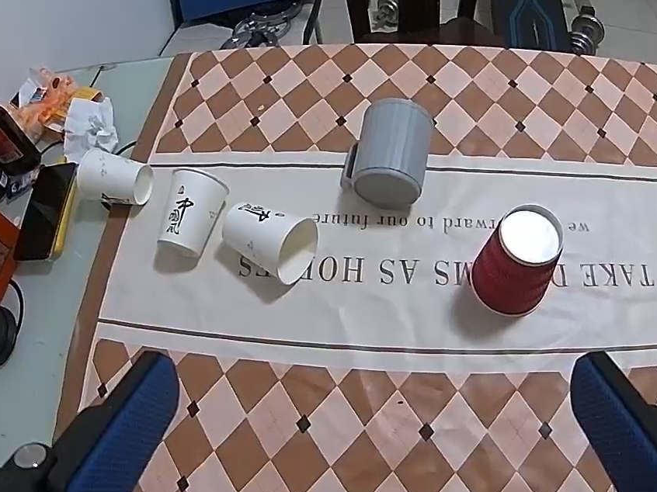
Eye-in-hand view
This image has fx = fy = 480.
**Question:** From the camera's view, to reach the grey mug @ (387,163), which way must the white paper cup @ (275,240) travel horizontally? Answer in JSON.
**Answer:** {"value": "right"}

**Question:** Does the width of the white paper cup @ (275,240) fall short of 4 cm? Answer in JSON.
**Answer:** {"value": false}

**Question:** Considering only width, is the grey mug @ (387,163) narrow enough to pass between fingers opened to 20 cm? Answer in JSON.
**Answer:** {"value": true}

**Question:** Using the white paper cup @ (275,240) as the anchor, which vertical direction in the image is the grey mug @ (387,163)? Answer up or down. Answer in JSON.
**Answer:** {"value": "up"}

